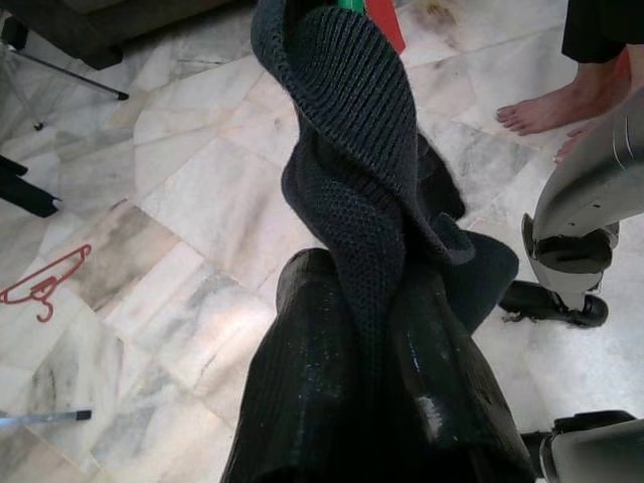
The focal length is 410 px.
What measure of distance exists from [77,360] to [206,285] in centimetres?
41.0

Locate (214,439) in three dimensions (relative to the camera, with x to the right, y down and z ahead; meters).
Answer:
(-0.236, 0.429, 0.873)

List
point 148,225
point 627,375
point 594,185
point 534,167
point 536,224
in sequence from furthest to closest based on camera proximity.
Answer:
point 148,225
point 534,167
point 627,375
point 536,224
point 594,185

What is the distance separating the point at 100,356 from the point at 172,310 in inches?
9.16

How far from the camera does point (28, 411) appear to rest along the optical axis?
3.471 ft

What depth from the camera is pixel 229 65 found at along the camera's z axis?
51.07 inches

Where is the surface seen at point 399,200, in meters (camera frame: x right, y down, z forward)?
(0.013, -0.007, 0.069)

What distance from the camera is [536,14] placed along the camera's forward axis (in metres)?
1.04

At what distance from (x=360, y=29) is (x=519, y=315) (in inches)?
31.79

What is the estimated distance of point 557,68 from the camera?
96.6cm

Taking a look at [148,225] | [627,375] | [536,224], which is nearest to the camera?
[536,224]

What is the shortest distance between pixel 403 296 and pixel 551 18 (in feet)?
4.07

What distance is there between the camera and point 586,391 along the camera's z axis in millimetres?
693

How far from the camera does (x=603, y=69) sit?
815 millimetres

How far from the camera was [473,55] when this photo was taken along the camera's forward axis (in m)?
1.06

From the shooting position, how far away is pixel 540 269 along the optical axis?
50.4cm

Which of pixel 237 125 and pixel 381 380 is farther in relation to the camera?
pixel 237 125

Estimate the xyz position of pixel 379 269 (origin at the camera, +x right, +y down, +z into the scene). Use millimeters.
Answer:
(9, 5, 67)

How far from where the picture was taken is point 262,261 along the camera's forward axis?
99.6 cm

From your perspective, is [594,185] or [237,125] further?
[237,125]

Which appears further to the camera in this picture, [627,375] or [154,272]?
[154,272]

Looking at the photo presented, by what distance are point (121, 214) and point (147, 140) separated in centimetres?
25.9

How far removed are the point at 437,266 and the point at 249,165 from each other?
108.4cm
